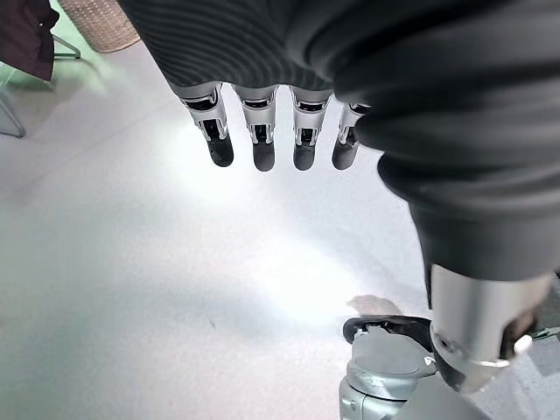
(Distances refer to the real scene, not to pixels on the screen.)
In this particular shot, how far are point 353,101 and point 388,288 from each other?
0.61 meters

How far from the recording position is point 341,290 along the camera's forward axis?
63.5 cm

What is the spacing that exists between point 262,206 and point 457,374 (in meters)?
0.68

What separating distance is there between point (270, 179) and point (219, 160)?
0.60 metres

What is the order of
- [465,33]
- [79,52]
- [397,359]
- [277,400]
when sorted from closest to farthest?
[465,33] < [397,359] < [277,400] < [79,52]

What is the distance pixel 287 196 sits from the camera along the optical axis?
73.5 cm

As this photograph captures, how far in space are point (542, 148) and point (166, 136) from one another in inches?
39.09

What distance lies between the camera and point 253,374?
0.62 m

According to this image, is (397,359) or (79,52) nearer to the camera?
(397,359)

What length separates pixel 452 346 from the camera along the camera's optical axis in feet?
0.23

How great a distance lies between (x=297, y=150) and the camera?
182 mm

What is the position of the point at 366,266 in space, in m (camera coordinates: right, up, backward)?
(0.187, -0.092, -0.637)

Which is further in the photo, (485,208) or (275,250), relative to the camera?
(275,250)

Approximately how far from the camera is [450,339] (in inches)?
2.73

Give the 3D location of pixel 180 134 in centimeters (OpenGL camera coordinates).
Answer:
(-33.4, 29.5, -88.3)

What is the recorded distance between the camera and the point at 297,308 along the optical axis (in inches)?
25.37

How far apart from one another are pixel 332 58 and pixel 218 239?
71.1cm

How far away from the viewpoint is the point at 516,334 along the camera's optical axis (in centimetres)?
6.1

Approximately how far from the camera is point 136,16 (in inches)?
2.51

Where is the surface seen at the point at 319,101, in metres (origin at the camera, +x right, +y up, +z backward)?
(0.017, 0.060, -0.133)

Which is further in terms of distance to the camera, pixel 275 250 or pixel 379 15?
pixel 275 250

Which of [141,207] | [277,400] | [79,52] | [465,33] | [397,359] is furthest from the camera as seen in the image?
[79,52]

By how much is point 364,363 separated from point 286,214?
472 mm
